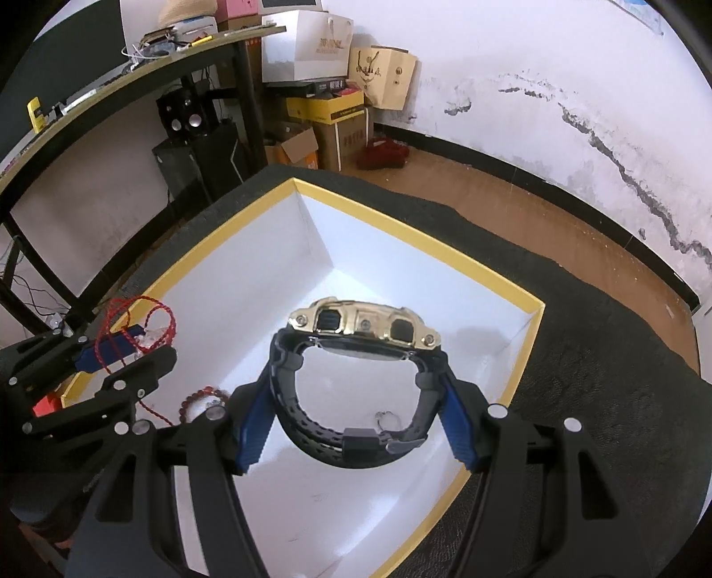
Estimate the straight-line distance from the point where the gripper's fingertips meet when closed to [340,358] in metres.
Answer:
0.124

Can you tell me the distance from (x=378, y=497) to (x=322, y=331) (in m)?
0.174

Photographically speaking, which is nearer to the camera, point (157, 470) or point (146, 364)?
point (157, 470)

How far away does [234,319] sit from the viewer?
270 millimetres

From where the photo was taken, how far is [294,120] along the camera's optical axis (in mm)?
1072

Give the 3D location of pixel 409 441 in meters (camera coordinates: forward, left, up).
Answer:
(0.088, -0.019, -0.056)

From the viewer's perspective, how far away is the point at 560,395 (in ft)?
0.694

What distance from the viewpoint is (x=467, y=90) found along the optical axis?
1.000 m

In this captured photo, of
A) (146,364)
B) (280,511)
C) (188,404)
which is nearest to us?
(146,364)

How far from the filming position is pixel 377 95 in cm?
110.2

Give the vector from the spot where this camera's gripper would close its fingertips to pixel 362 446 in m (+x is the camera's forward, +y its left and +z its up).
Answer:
(-0.044, 0.000, -0.019)

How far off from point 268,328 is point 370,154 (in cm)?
122.3

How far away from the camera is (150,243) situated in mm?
1007

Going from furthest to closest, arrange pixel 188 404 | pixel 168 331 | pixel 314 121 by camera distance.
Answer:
pixel 314 121
pixel 188 404
pixel 168 331

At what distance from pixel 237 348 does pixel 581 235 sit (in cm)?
150.5

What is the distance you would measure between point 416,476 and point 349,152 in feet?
4.388

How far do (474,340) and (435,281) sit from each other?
7.0 centimetres

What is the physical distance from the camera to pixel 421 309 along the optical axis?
9.93 inches

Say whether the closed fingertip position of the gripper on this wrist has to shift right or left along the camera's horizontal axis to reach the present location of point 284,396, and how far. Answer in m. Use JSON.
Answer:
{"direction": "left", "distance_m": 0.029}

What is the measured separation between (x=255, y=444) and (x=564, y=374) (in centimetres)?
30.4

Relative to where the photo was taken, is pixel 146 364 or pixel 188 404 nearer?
pixel 146 364

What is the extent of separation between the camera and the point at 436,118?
1.215 m

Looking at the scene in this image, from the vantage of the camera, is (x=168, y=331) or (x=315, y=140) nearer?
(x=168, y=331)

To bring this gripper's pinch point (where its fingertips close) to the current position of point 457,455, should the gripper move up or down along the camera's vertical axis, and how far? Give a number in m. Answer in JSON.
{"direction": "down", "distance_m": 0.017}

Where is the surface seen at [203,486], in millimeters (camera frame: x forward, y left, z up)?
(43, 36, -46)

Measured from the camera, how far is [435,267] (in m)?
0.200

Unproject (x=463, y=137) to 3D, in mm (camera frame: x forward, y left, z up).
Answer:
(1210, -567, 824)
